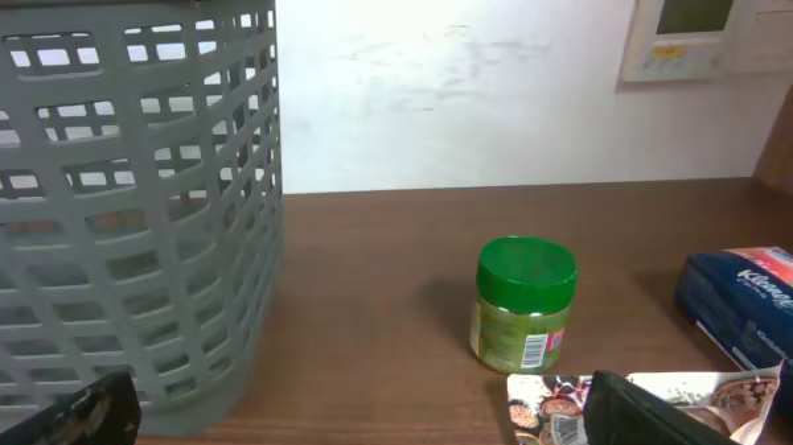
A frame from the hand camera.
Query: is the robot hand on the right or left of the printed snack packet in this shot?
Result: Left
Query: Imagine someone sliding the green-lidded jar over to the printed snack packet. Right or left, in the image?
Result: Right
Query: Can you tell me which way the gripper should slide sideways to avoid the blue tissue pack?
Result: Left
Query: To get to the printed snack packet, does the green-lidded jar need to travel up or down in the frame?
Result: Down
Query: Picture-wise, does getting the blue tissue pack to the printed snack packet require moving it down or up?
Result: Down
